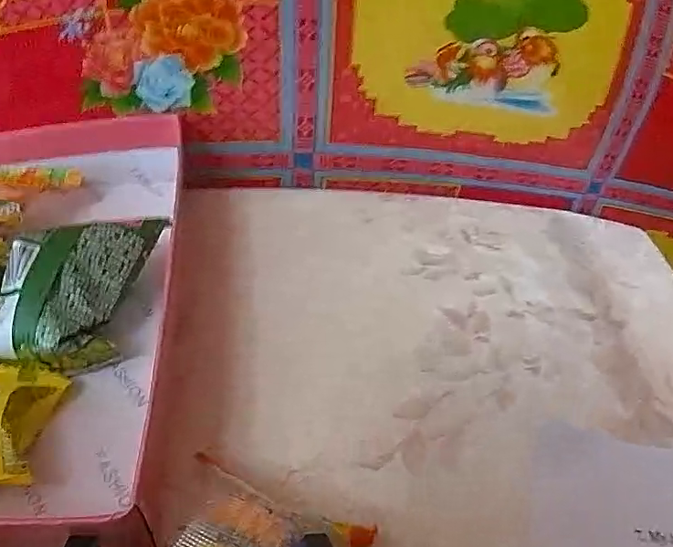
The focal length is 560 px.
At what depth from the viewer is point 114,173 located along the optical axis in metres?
0.22

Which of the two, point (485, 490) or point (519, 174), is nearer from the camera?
point (485, 490)

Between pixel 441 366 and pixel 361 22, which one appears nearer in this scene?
pixel 441 366

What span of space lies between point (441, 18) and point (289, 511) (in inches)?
7.17

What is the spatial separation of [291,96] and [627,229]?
170 mm

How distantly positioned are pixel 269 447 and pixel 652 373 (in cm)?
14.4

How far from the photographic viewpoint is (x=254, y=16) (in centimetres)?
19.6

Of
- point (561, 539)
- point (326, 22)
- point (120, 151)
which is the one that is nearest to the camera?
point (561, 539)

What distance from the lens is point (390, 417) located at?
16.0cm

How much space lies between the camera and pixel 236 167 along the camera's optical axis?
0.24 meters

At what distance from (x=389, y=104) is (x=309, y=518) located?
164 mm

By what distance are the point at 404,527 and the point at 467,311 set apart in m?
0.08

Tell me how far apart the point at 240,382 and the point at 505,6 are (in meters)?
0.17

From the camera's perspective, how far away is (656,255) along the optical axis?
239 millimetres

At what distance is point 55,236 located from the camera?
0.16 meters

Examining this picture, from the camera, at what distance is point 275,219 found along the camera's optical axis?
0.22m

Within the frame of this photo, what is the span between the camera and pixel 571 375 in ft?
0.58

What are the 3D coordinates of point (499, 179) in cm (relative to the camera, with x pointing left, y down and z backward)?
(-7.8, -4.6, -25.7)

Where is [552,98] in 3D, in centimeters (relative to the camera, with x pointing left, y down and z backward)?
(-9.6, -7.9, -22.6)

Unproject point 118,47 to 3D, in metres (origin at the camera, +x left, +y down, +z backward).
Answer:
(0.077, -0.092, -0.195)

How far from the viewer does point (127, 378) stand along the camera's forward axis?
15.8 cm

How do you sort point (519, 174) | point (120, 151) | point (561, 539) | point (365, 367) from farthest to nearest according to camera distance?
1. point (519, 174)
2. point (120, 151)
3. point (365, 367)
4. point (561, 539)

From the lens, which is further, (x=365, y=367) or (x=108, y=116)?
(x=108, y=116)
